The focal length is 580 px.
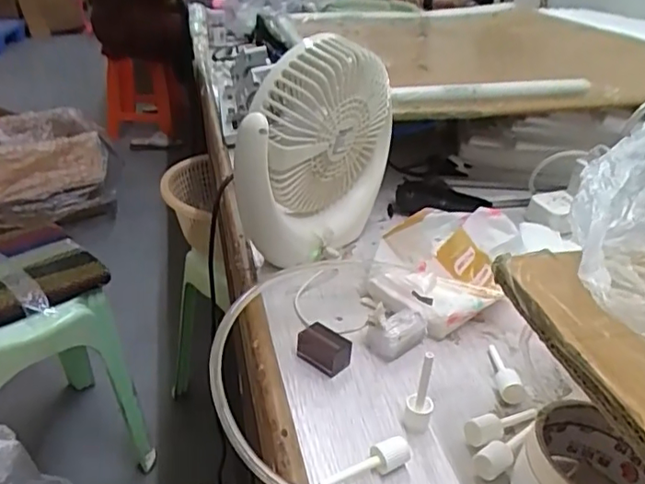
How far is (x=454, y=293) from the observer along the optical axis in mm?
525

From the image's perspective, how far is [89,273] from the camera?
1.02m

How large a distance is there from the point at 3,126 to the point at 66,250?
132.5 centimetres

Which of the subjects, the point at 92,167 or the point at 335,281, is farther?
the point at 92,167

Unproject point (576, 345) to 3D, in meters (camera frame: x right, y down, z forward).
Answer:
(0.125, 0.051, 0.286)

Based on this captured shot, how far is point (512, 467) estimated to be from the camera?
0.38 meters

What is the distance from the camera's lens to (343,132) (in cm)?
55.0

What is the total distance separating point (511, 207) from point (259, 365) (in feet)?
1.49

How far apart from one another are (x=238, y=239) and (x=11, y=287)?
544 mm

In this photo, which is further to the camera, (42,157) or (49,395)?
(42,157)

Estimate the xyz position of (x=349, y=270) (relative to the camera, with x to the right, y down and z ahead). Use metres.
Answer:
(0.026, 0.028, 0.561)

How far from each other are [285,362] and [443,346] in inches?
5.45

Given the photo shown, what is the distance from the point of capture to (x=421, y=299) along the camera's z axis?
490 mm

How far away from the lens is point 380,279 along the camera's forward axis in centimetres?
52.7

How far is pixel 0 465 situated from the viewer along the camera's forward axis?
0.67m

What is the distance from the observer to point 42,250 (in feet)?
3.46

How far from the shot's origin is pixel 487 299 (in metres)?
0.51

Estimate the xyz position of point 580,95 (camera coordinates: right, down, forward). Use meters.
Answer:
(0.323, -0.184, 0.727)

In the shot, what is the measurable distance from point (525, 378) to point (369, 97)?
28.3 cm

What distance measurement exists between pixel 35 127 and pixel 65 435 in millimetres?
1209

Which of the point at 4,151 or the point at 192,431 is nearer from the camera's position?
the point at 192,431

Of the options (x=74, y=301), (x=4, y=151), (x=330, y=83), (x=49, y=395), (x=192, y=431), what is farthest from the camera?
(x=4, y=151)

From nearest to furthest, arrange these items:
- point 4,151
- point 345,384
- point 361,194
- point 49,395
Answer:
point 345,384 < point 361,194 < point 49,395 < point 4,151
